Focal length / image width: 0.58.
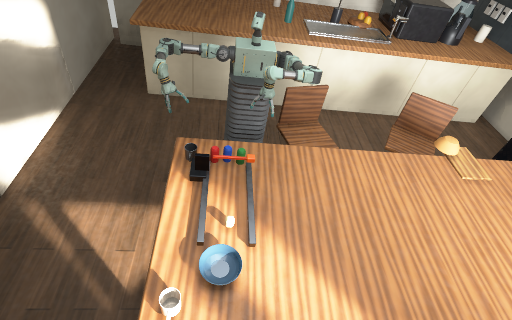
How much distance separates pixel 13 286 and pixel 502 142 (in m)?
5.425

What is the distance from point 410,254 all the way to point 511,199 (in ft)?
3.443

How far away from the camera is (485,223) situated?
187.1 centimetres

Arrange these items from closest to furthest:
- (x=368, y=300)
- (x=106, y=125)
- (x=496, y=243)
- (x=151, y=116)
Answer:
(x=368, y=300)
(x=496, y=243)
(x=106, y=125)
(x=151, y=116)

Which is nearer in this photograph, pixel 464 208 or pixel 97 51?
pixel 464 208

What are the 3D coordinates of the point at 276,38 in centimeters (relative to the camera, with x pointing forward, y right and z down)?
(322.3, 22.0, -130.6)

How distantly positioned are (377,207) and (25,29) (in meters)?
3.144

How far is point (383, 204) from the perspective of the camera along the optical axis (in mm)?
1866

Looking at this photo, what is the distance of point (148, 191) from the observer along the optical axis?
2638 mm

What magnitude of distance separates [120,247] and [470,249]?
7.535 ft

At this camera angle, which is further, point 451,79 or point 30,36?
point 451,79

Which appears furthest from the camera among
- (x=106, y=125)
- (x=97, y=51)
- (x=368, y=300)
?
(x=97, y=51)

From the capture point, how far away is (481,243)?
1752 mm

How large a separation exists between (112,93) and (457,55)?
4.157 metres

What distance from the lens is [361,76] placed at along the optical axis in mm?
3686

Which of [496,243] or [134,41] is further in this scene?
[134,41]

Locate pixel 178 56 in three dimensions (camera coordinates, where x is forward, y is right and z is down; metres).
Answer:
(3.387, -0.875, -1.169)

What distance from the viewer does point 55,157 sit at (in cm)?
276.8

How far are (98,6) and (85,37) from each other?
63.4 cm

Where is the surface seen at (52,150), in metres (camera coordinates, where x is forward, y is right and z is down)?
(2.824, -1.916, -0.089)

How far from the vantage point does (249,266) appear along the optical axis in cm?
145.0

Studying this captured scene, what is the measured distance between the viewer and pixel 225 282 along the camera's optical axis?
1.359 m

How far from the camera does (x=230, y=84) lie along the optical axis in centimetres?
210.1
